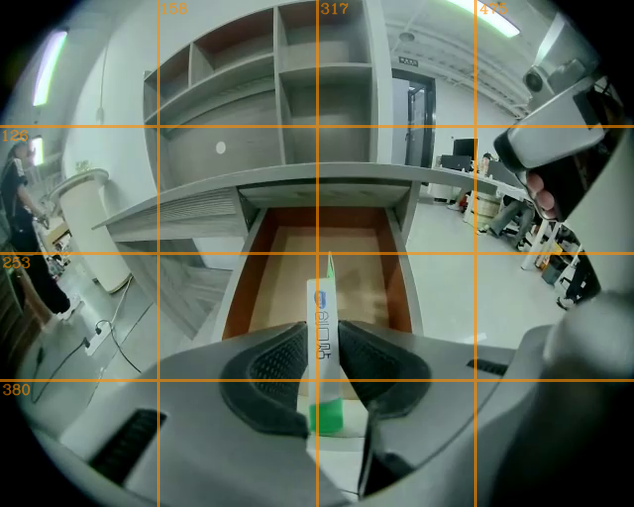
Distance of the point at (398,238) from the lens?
16.0 centimeters
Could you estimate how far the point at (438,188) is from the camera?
254.7 centimeters
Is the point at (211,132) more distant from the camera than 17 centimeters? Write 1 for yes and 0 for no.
1
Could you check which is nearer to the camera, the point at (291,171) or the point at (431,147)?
The point at (291,171)
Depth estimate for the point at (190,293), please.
57.7 centimeters
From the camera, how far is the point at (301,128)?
39.8 centimeters
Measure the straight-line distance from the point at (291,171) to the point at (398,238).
13.3 centimeters
